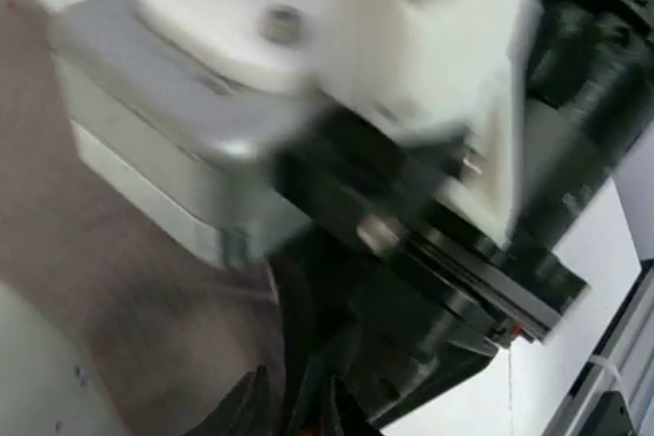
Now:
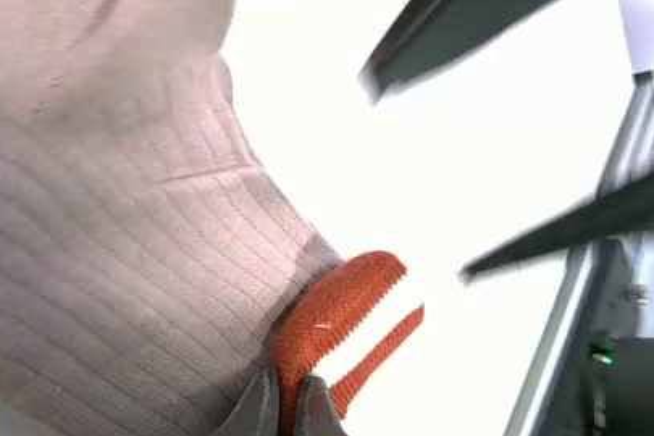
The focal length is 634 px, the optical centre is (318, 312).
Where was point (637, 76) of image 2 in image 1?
[646, 262]
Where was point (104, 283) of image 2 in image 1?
[187, 339]
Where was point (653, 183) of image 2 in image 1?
moved
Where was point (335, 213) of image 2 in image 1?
hidden
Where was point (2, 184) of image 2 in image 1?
[143, 276]
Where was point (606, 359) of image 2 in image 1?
out of view
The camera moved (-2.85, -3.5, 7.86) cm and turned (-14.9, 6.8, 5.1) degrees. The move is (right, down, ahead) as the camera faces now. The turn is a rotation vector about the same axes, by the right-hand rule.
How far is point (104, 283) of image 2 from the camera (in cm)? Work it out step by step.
Match in image 1: (187, 339)
Lens distortion: small
Corrected for the turn = (187, 339) rotated by (14.9, -6.8, -5.1) degrees = (98, 186)
Disparity in y = 186 - 283 = -97 px
Pixels from centre = 186 - 312 = -126 px
Depth = (focal length × move down - pixels from centre × move ahead) / disparity = (634 × (-3.5) - (-126) × 7.86) / (-97) = (-2219 - (-990.36)) / (-97) = -1228.64 / (-97) = 12.7 cm
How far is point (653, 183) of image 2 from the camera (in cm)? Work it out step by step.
Match in image 1: it moved, so can't triangulate
Estimated depth ≈ 8.8 cm
